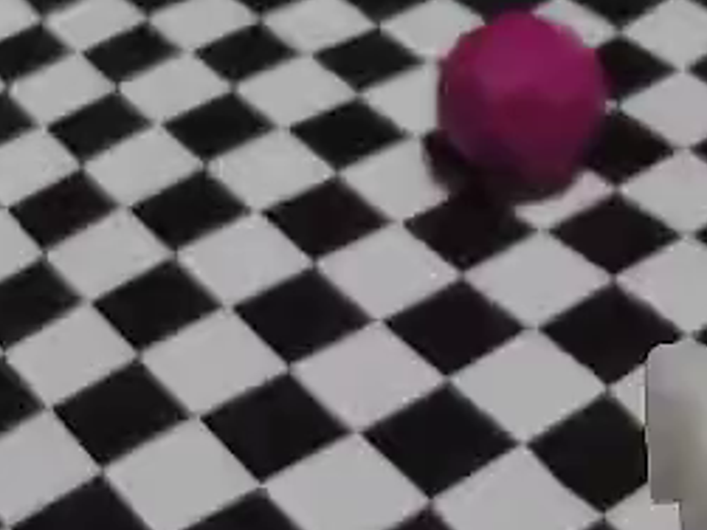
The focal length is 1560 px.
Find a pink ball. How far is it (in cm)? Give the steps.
Location: (525, 94)
Edges: (445, 60), (593, 134)
Apparent size = √((593 - 445)² + (134 - 60)²) = 165 px
Real size ≈ 3.2 cm
Distance from the camera = focal length × real size / apparent size = 1560 × 3.2 / 165 = 30.3 cm
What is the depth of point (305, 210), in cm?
30.6
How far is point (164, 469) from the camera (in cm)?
25.2
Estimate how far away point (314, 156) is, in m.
0.321
